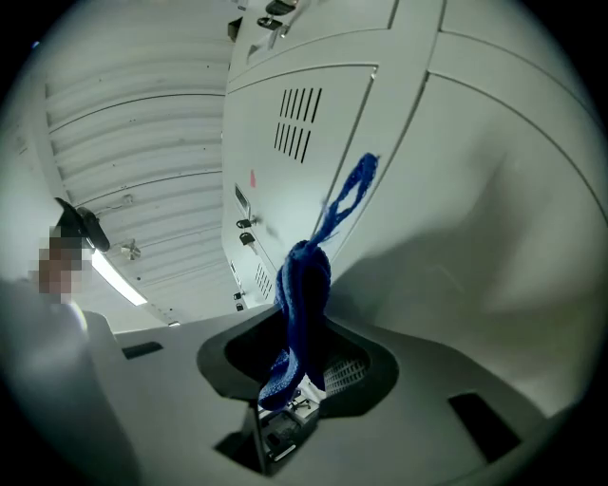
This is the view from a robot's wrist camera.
Tell me the distance between the camera and the point at (x=226, y=270).
224.5 cm

Distance between the point at (x=401, y=325) and the point at (x=344, y=205) please
9.5 cm

Estimate the distance from the camera to the point at (x=188, y=180).
110.5 cm

